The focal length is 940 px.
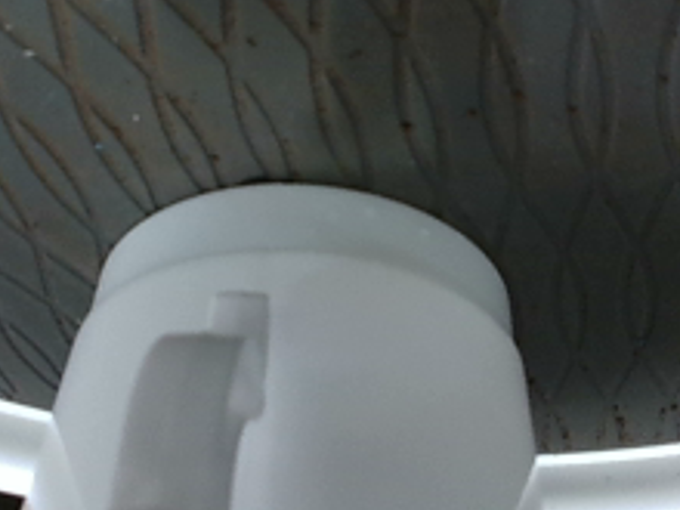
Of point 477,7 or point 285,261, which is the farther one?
point 285,261

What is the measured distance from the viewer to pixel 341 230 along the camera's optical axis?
12.2 cm

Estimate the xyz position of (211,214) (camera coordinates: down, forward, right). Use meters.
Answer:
(-0.005, 0.125, -0.017)

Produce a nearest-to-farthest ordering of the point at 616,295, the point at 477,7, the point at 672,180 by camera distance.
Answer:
the point at 477,7 → the point at 672,180 → the point at 616,295

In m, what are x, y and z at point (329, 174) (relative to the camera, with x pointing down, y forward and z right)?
(-0.010, 0.122, -0.001)

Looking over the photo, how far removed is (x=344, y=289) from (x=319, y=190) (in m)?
0.014

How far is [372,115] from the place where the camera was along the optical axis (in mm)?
113

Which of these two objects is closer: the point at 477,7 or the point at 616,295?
the point at 477,7

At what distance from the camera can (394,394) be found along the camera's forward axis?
0.113m

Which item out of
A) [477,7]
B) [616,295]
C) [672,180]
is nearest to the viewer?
[477,7]

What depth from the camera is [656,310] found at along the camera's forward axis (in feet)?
0.469

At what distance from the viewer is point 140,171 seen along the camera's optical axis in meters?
0.124

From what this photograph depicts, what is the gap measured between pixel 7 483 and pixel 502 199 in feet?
0.364

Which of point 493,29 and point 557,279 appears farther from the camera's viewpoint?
point 557,279

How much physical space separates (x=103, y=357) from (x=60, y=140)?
0.092 feet

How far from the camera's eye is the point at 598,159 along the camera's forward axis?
11.8cm

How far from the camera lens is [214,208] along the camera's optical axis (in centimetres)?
12.5

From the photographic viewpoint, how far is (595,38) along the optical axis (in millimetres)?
102

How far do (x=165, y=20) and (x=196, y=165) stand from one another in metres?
0.024

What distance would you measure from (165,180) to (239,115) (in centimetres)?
1.7

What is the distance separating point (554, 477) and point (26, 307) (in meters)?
0.102

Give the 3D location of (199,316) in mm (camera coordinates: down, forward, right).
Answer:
(8, 119, -18)

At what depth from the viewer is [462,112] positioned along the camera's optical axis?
11.2 centimetres
